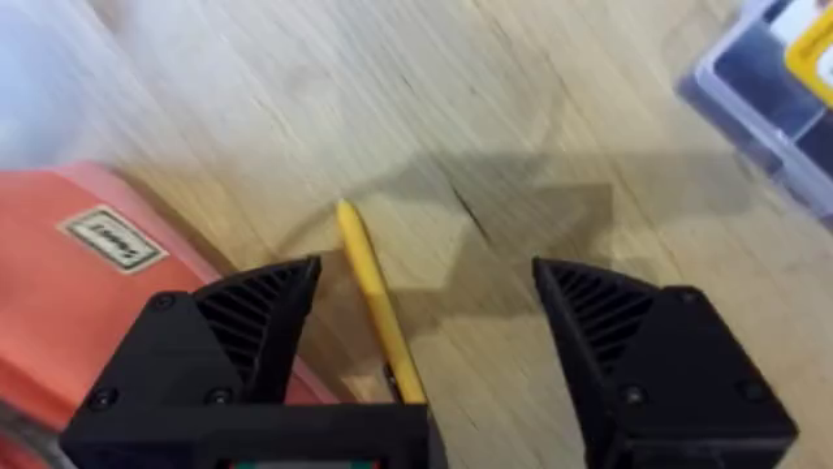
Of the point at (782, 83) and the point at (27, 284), the point at (782, 83) is lower.
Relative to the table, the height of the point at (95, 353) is 0.07 m.
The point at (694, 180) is 0.00 m above the table.
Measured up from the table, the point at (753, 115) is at 0.03 m.
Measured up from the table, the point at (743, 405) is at 0.14 m.
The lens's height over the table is 0.23 m.
